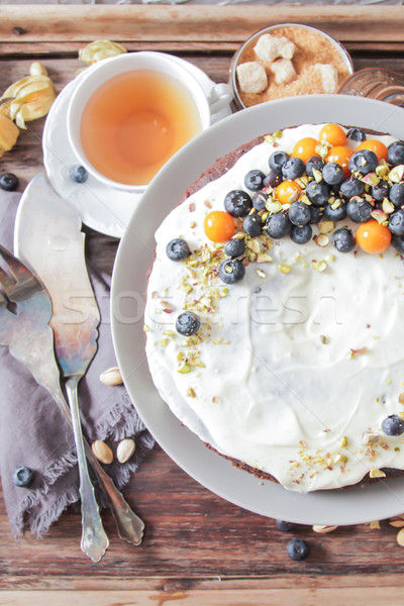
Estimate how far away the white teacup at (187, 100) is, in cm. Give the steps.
Edges: (86, 167), (193, 68)
Real size ≈ 10.1 cm
Size in pixels = √((193 - 86)² + (167 - 68)²) = 146 px
Focal length ≈ 930 px
Distance = focal length × real size / size in pixels = 930 × 10.1 / 146 = 64.3 cm
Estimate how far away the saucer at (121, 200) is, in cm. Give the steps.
Edges: (184, 59), (62, 197)
Real size ≈ 13.0 cm
Size in pixels = √((184 - 62)² + (197 - 59)²) = 184 px
Distance = focal length × real size / size in pixels = 930 × 13.0 / 184 = 65.7 cm
